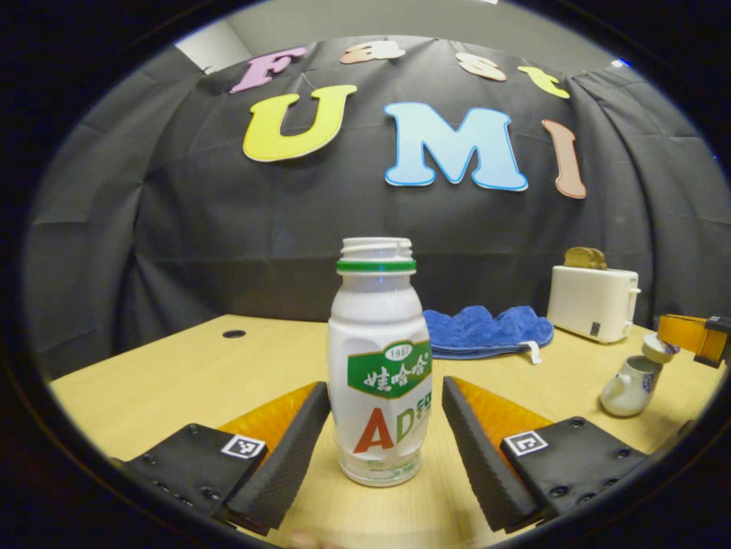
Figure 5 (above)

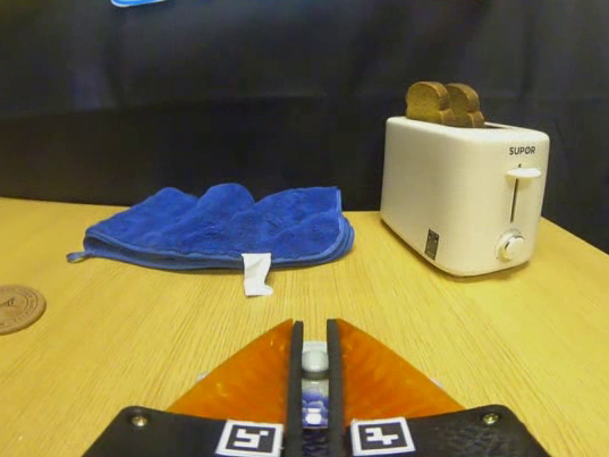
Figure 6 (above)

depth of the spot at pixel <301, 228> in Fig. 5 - 58.5 cm
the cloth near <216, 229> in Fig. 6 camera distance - 38.1 cm
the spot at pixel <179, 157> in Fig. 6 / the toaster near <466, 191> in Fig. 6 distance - 39.8 cm
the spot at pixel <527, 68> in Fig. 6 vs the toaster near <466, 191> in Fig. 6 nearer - the toaster near <466, 191> in Fig. 6
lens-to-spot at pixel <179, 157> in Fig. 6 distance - 50.1 cm
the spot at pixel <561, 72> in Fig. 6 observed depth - 45.6 cm
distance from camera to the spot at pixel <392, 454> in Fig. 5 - 10.5 cm
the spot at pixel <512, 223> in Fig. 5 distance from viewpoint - 53.1 cm
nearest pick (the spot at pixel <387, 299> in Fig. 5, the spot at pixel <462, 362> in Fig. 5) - the spot at pixel <387, 299> in Fig. 5
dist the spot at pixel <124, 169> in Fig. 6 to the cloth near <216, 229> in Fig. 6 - 24.4 cm
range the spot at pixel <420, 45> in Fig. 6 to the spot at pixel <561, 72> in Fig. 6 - 28.3 cm
